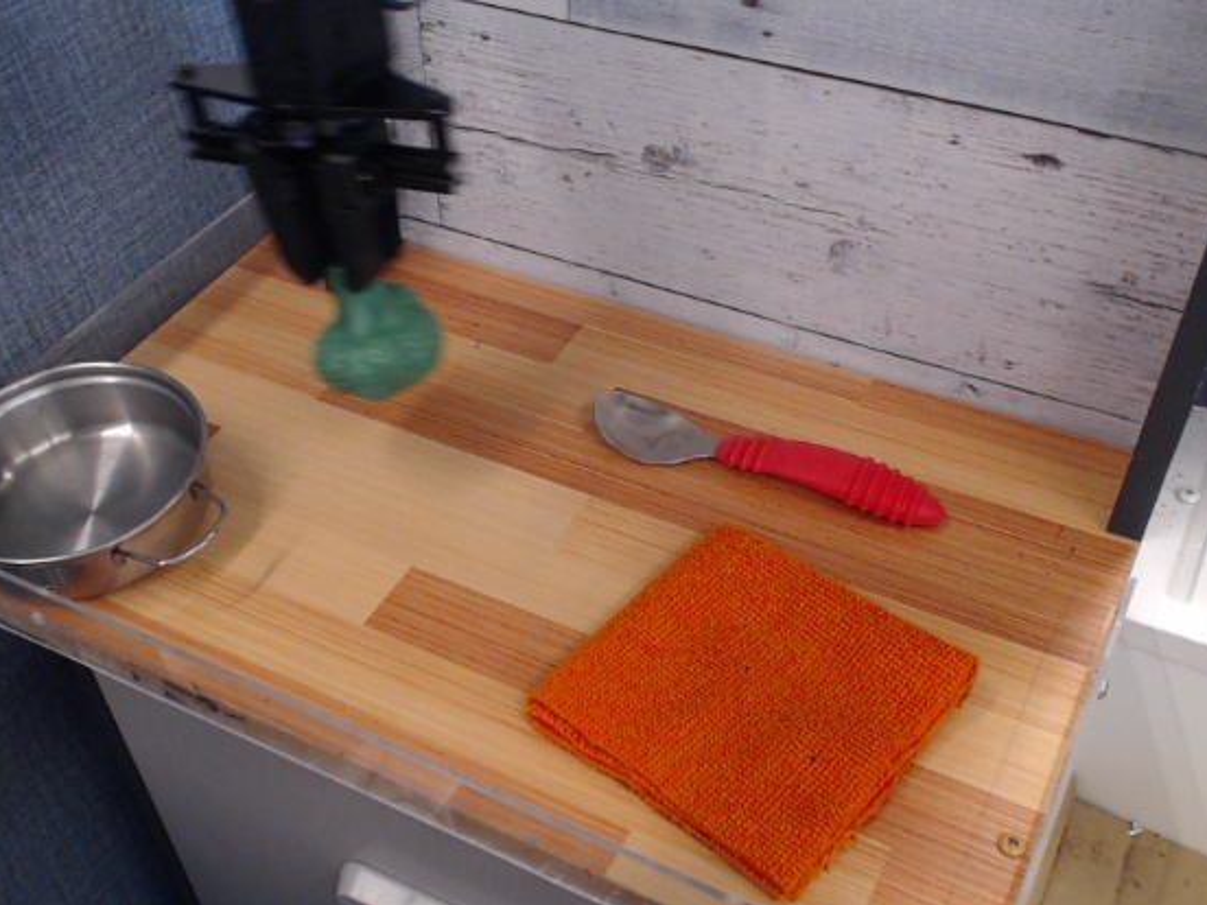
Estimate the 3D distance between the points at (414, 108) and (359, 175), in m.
0.029
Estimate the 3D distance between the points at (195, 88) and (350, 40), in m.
0.056
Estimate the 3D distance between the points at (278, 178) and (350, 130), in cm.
3.1
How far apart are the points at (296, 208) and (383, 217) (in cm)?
3.0
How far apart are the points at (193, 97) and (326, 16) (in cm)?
6.6
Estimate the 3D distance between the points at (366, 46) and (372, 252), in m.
0.065
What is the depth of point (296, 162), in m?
0.442
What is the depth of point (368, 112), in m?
0.413
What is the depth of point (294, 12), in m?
0.397
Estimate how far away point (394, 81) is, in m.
0.427
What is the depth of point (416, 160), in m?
0.424
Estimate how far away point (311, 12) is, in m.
0.397
